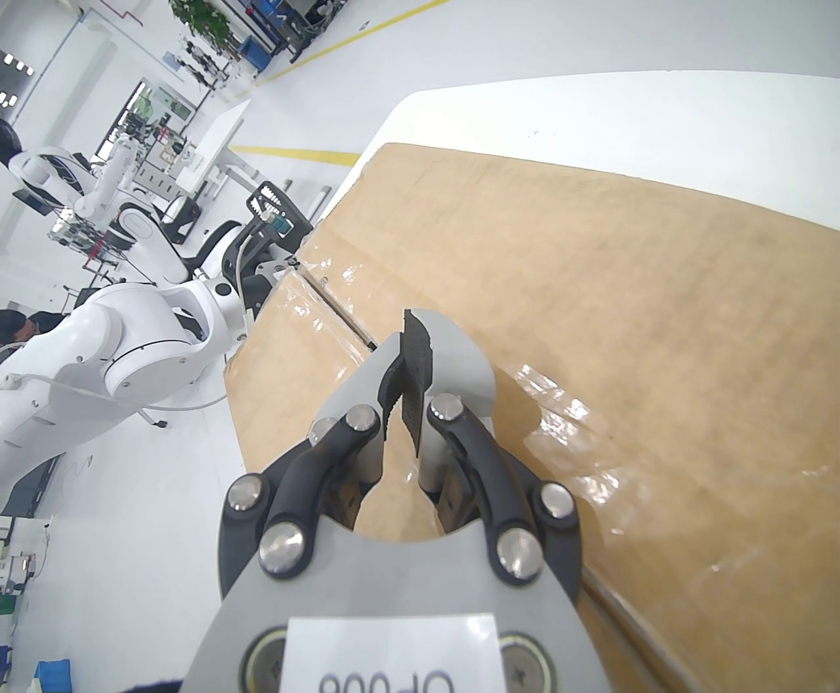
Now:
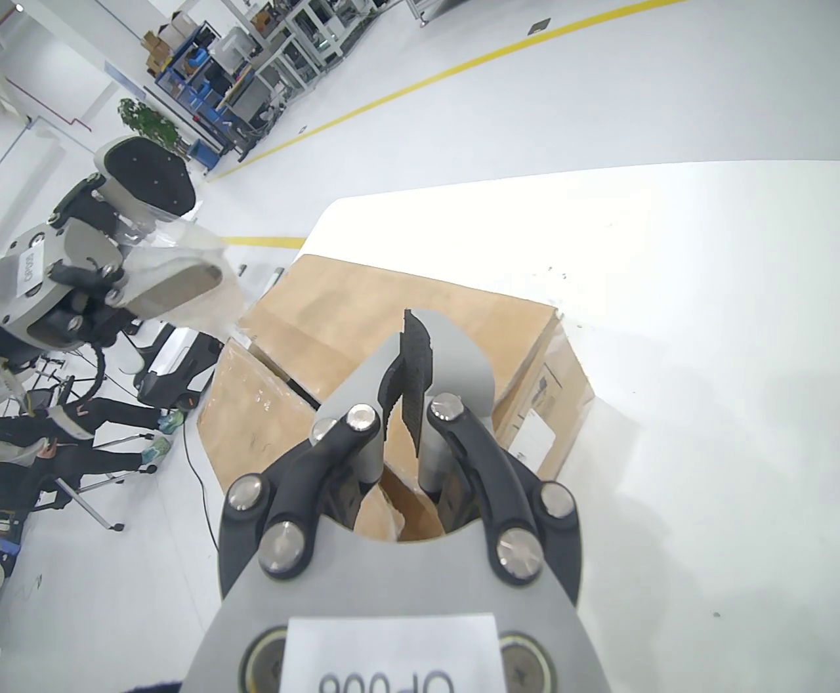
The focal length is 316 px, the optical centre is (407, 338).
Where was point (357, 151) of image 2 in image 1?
[425, 54]
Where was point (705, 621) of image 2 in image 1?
out of view
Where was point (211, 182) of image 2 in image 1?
[260, 86]
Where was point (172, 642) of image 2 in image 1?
[202, 535]
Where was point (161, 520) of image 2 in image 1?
[200, 424]
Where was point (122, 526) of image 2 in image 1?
[165, 423]
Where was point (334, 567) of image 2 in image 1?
on the gripper
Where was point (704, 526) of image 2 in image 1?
out of view
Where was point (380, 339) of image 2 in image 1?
[573, 302]
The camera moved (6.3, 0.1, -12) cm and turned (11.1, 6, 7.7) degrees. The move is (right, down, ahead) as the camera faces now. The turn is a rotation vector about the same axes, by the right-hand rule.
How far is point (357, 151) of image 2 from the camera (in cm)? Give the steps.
Match in image 1: (425, 54)
Lens distortion: too large to triangulate
Depth: about 234.2 cm
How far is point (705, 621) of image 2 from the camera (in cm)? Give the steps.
Match in image 1: out of view, so can't triangulate
Depth: about 18.2 cm
